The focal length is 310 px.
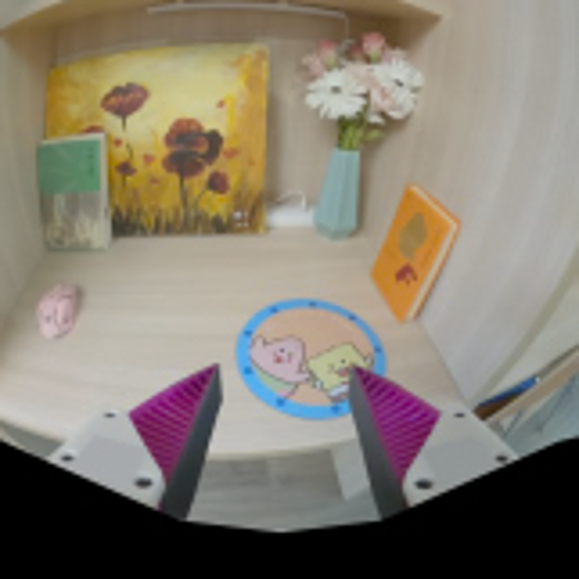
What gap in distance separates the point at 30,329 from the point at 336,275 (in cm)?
57.2

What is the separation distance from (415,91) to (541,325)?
1.364ft

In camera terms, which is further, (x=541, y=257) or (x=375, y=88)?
(x=375, y=88)

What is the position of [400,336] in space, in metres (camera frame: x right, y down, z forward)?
(0.180, 0.079, 0.486)

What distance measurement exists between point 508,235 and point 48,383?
25.13 inches

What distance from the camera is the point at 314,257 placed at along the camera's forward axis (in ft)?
2.063

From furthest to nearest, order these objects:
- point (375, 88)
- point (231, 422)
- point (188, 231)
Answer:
point (188, 231), point (375, 88), point (231, 422)

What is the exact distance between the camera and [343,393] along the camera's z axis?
0.401 m

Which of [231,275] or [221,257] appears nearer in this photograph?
[231,275]

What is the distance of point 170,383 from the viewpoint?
386mm

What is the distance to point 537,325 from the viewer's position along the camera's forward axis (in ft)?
0.921

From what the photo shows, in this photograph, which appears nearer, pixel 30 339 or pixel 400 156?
pixel 30 339

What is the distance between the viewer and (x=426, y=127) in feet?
1.396

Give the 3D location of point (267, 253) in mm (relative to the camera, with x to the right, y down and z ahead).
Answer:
(-43, -71, 624)

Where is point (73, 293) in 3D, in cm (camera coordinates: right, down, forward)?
(-36.9, 1.9, 44.9)

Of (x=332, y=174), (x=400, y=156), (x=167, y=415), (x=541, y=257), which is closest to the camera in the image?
(x=167, y=415)

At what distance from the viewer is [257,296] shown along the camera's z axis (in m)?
0.528

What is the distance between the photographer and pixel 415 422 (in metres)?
0.101

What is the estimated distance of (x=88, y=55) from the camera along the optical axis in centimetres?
41.6

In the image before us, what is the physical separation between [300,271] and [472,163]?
14.10 inches

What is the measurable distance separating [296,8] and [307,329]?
0.593 m

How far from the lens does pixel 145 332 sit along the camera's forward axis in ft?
1.447

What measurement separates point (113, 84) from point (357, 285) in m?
0.627
